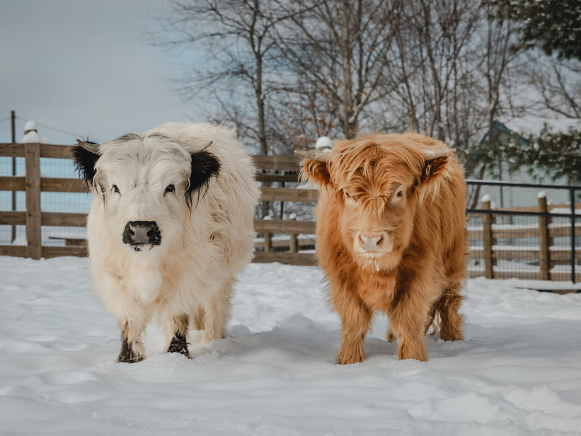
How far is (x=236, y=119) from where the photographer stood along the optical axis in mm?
18716

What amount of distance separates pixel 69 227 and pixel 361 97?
31.3 feet

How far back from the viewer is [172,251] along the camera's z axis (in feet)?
11.7

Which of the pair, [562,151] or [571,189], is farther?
[562,151]

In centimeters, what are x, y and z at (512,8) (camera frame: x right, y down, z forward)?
(462, -436, 1138)

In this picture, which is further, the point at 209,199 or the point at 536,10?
the point at 536,10

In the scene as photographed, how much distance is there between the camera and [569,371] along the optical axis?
9.44 feet

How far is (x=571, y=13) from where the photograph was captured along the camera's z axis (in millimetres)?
10570

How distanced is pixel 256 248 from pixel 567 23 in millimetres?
9804

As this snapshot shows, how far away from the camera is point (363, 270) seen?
3.36 meters

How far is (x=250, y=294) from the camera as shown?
22.3 ft

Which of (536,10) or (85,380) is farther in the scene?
(536,10)

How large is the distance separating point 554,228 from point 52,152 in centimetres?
990

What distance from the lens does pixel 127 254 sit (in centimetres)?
351

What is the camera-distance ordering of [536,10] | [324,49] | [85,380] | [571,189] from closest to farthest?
1. [85,380]
2. [571,189]
3. [536,10]
4. [324,49]

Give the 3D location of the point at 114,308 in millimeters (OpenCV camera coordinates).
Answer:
(-1176, 604, 3603)

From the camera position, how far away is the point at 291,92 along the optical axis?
1786cm

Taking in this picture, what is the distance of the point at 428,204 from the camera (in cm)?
361

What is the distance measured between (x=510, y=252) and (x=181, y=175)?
407 inches

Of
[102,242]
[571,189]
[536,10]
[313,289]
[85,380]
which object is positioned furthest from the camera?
[536,10]

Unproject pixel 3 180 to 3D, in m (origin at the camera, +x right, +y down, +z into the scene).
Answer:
(-4.94, -0.64, 9.23)

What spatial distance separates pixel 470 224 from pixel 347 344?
13.9m

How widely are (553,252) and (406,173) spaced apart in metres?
10.3
